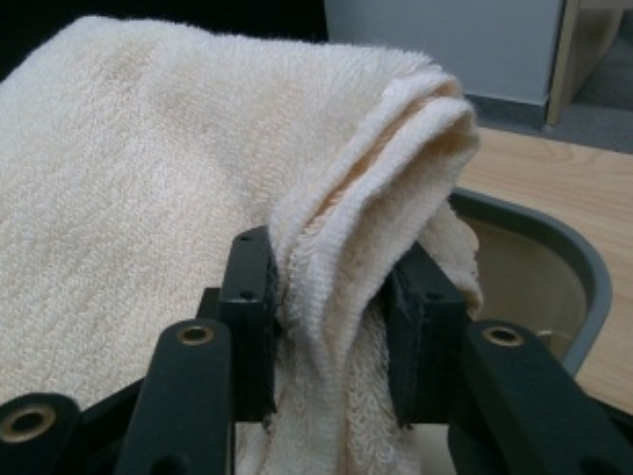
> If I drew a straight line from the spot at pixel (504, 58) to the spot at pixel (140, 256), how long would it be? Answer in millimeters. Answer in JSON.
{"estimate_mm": 1361}
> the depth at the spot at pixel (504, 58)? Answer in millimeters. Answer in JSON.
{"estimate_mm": 1243}
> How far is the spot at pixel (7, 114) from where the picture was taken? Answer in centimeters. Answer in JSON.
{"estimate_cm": 12.2}
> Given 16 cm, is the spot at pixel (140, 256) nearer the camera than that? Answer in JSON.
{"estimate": true}
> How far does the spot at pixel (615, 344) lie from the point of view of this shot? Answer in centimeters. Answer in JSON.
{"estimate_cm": 22.8}
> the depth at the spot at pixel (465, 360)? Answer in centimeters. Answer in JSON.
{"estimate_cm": 7.1}
